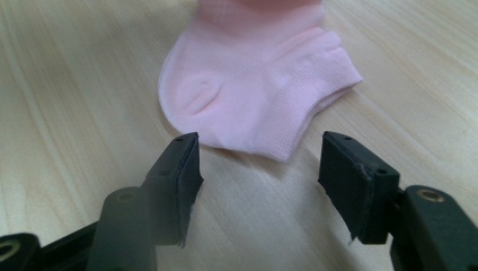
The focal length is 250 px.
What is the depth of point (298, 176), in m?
0.11
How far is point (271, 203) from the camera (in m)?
0.11
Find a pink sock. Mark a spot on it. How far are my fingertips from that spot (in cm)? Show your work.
Where the fingertips would meet: at (257, 149), depth ≈ 11.2 cm
Pink sock: at (257, 69), depth ≈ 13.6 cm
Ahead = object depth − fingertip depth = 13.6 − 11.2 = 2.4 cm
Right of the fingertips ≈ 0.2 cm
Down from the fingertips ≈ -4.3 cm
Distance = √(ahead² + right² + down²) = √(2.4² + 0.2² + (-4.3)²) = 4.9 cm
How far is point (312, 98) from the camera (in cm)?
12.1
